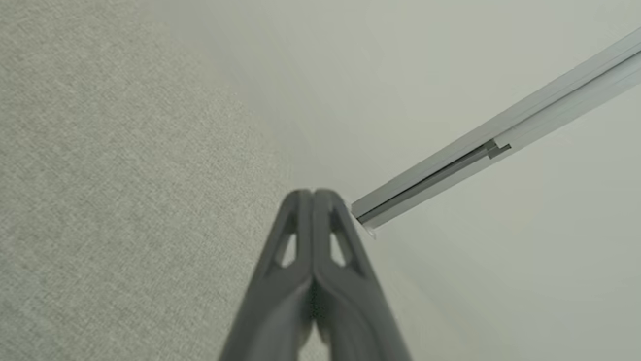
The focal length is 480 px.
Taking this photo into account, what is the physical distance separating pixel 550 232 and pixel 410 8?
41.0cm

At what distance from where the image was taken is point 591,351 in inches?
32.73

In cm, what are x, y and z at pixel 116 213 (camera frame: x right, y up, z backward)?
(-9.9, -1.6, -23.3)

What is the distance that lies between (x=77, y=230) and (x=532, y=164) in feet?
2.112

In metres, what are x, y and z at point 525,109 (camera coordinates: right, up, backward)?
(0.288, 0.099, -0.656)

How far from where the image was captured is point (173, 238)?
0.827 feet

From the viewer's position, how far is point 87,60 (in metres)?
0.278

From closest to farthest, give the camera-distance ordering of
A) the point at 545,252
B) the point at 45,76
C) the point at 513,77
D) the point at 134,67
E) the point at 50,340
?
1. the point at 50,340
2. the point at 45,76
3. the point at 134,67
4. the point at 513,77
5. the point at 545,252

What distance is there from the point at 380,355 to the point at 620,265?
2.722ft

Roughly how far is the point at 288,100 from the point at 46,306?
1.820ft

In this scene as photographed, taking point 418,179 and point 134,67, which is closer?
point 134,67

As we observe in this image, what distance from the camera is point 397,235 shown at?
2.601ft

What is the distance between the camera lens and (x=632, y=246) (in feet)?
2.380

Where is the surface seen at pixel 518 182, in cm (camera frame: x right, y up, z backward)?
(30.0, -0.3, -71.2)

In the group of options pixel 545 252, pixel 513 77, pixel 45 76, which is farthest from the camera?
pixel 545 252

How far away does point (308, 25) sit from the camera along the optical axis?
0.653 metres

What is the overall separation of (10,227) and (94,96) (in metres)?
0.101

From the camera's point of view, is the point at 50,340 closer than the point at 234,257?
Yes

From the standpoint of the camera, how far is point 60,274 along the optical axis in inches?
7.69

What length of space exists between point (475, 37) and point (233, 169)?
0.435m

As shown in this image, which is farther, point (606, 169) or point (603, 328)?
point (603, 328)

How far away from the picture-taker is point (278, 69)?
27.16 inches

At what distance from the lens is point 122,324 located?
8.06 inches
